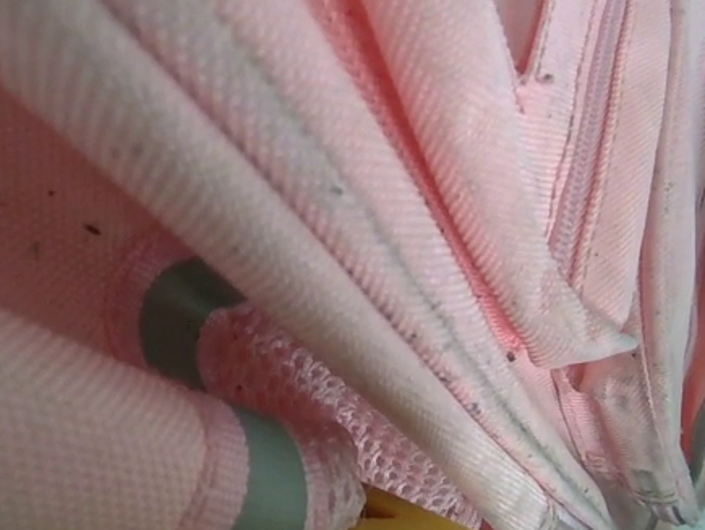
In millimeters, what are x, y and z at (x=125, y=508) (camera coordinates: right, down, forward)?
(-18, 20, 50)

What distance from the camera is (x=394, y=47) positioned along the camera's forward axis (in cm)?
8.5

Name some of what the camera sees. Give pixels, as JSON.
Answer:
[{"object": "grey band", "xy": [260, 501]}]

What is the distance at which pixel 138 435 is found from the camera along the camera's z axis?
0.051m

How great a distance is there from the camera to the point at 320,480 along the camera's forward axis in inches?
2.55

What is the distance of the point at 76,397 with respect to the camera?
4.9 cm

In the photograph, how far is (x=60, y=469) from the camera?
1.84 inches

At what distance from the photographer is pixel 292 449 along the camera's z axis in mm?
63

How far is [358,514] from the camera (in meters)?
0.074

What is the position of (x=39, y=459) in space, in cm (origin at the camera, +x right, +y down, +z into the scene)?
(-2.4, 1.5, 4.6)

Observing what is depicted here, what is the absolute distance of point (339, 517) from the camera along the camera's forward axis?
0.223ft
